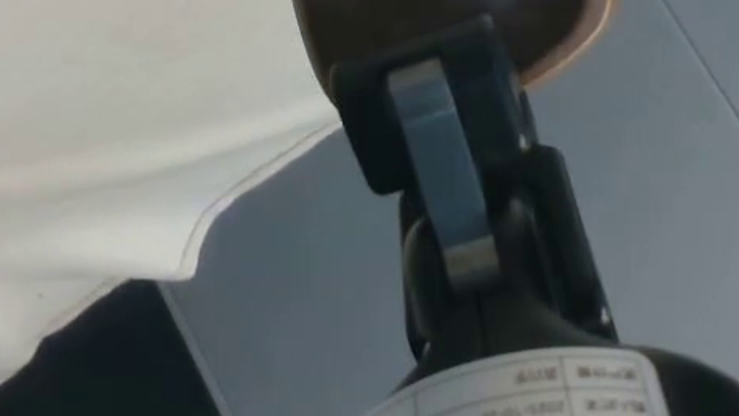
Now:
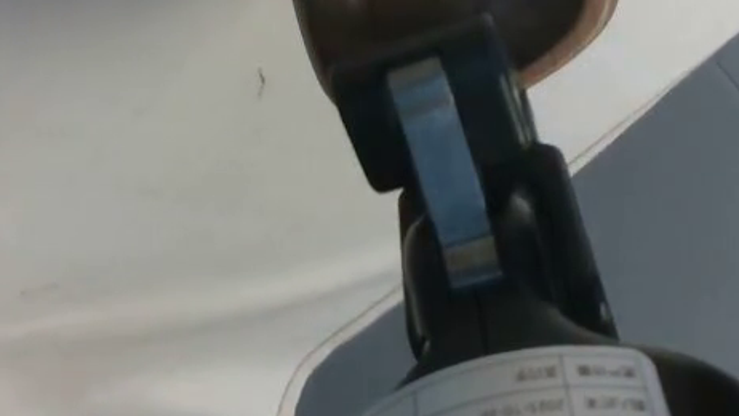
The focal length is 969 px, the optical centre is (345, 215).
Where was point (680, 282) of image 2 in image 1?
[550, 121]
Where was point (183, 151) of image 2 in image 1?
[116, 24]
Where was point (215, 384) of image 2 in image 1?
[122, 233]
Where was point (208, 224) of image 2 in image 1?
[133, 91]
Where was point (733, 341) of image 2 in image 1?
[593, 177]
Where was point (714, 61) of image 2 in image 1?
out of view
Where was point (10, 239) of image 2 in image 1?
out of view
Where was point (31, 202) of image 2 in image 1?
out of view
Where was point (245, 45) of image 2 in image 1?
out of view
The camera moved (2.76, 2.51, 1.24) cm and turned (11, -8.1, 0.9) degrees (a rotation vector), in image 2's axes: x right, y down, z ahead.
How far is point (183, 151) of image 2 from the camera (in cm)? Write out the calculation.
Match in image 1: (116, 24)
Lens distortion: small
Without the rotation = (116, 24) rotated by (-11, 8.1, -0.9) degrees = (259, 217)
Parallax in x = 259 − 183 = 76 px
Pixels from centre = 259 − 345 = -86 px
Depth = (focal length × move right − pixels from centre × move ahead) / parallax = (969 × 2.76 − (-86) × 1.24) / 76 = (2674.44 − (-106.64)) / 76 = 2781.08 / 76 = 36.6 cm
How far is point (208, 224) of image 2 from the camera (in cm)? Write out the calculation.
Match in image 1: (133, 91)
Lens distortion: small
Without the rotation = (133, 91) rotated by (-11, 8.1, -0.9) degrees = (274, 281)
Parallax in x = 274 − 208 = 66 px
Pixels from centre = 274 − 345 = -71 px
Depth = (focal length × move right − pixels from centre × move ahead) / parallax = (969 × 2.76 − (-71) × 1.24) / 66 = (2674.44 − (-88.04)) / 66 = 2762.48 / 66 = 41.9 cm
